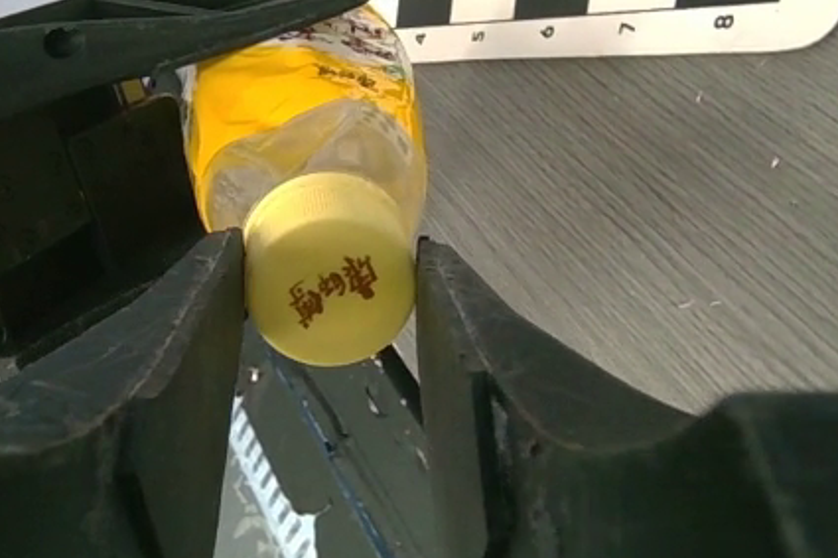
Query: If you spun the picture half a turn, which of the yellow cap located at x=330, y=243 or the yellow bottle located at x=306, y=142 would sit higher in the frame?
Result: the yellow cap
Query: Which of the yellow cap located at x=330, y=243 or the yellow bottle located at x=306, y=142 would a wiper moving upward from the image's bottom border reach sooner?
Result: the yellow cap
